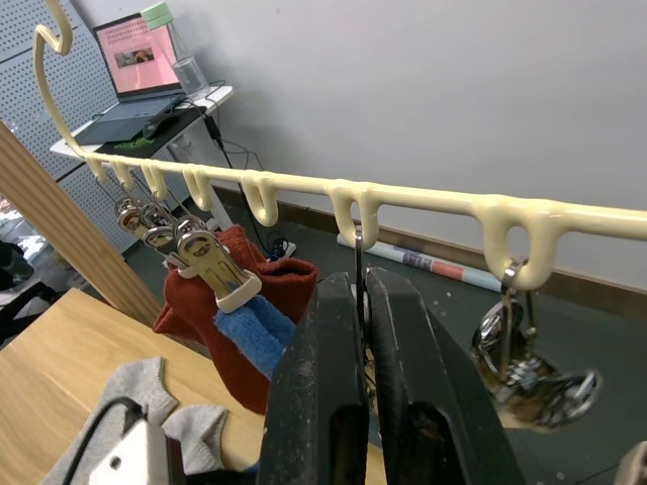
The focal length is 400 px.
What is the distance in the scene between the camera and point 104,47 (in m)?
1.422

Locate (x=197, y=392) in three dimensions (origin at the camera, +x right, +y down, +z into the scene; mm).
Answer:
(-131, 157, 400)

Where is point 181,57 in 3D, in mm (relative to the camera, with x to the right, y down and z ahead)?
(-483, -611, 1301)

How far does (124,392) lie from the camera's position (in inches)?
16.38

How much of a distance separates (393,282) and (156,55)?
1.513 meters

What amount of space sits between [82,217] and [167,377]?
0.712 feet

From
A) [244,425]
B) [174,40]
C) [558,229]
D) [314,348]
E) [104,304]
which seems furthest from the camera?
[174,40]

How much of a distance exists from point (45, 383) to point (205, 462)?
0.278 meters

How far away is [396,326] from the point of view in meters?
0.072

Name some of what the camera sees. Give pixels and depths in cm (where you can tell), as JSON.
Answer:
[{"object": "laptop", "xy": [136, 61], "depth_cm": 137.7}, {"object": "metal clip", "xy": [359, 266]}]

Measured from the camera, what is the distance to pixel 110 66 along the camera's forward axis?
1447mm

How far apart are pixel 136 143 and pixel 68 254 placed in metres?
0.749

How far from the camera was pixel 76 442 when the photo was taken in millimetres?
384

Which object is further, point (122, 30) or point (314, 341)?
point (122, 30)

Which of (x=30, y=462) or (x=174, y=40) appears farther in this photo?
(x=174, y=40)

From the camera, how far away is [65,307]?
0.577 metres

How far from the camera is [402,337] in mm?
69

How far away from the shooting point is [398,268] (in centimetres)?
143.7
